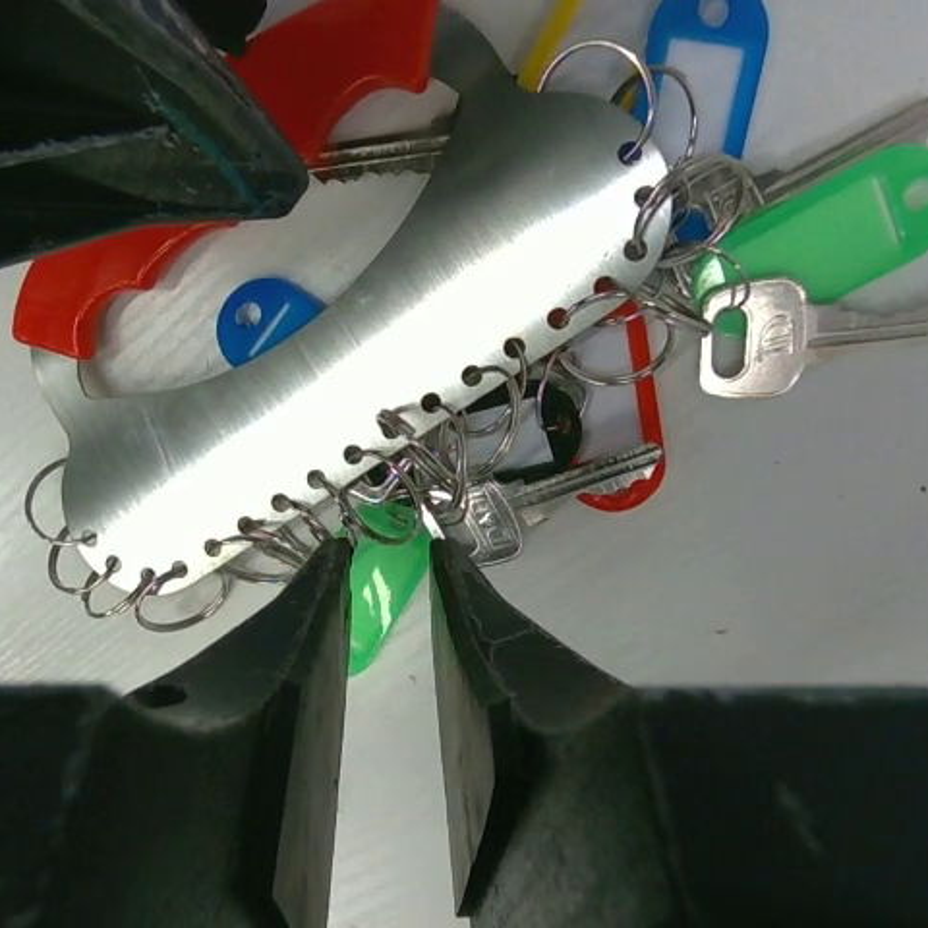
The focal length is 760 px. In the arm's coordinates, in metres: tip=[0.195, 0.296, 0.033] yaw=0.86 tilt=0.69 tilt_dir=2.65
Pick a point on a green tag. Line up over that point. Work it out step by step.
Green tag: at (385, 575)
Going straight down, the gripper lands at: (408, 521)
Error right in the picture ~ -0.005 m
Error up in the picture ~ -0.014 m
Picture right, in the arm's axes = (cos(yaw), sin(yaw)) = (cos(0.86), sin(0.86)) = (0.652, 0.758)
Picture up, in the arm's axes = (-sin(yaw), cos(yaw)) = (-0.758, 0.652)
Move = error right * picture right + error up * picture up = -0.005 * (0.652, 0.758) + (-0.014) * (-0.758, 0.652) = (0.007, -0.013) m
Target = tip + move = (0.195, 0.296) + (0.007, -0.013) = (0.202, 0.283) m
Distance to move = sqrt(0.007**2 + (-0.013)**2) = 0.015 m
Lined up to begin with (within 0.02 m)? 0.015 < 0.02, so yes
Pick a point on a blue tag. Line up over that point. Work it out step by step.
Blue tag: at (265, 310)
Going straight down, the gripper lands at: (408, 521)
Error right in the picture ~ -0.031 m
Error up in the picture ~ 0.047 m
Picture right, in the arm's axes = (cos(yaw), sin(yaw)) = (cos(0.86), sin(0.86)) = (0.652, 0.758)
Picture up, in the arm's axes = (-sin(yaw), cos(yaw)) = (-0.758, 0.652)
Move = error right * picture right + error up * picture up = -0.031 * (0.652, 0.758) + 0.047 * (-0.758, 0.652) = (-0.056, 0.007) m
Target = tip + move = (0.195, 0.296) + (-0.056, 0.007) = (0.139, 0.303) m
Distance to move = sqrt((-0.056)**2 + 0.007**2) = 0.056 m
Lined up to begin with (within 0.02 m)? 0.056 >= 0.02, so no
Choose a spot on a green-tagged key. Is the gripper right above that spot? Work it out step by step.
Green-tagged key: at (884, 211)
Going straight down, the gripper lands at: (408, 521)
Error right in the picture ~ 0.090 m
Error up in the picture ~ 0.066 m
Picture right, in the arm's axes = (cos(yaw), sin(yaw)) = (cos(0.86), sin(0.86)) = (0.652, 0.758)
Picture up, in the arm's axes = (-sin(yaw), cos(yaw)) = (-0.758, 0.652)
Move = error right * picture right + error up * picture up = 0.090 * (0.652, 0.758) + 0.066 * (-0.758, 0.652) = (0.009, 0.111) m
Target = tip + move = (0.195, 0.296) + (0.009, 0.111) = (0.204, 0.407) m
Distance to move = sqrt(0.009**2 + 0.111**2) = 0.111 m
Lined up (within 0.02 m)? 0.111 >= 0.02, so no
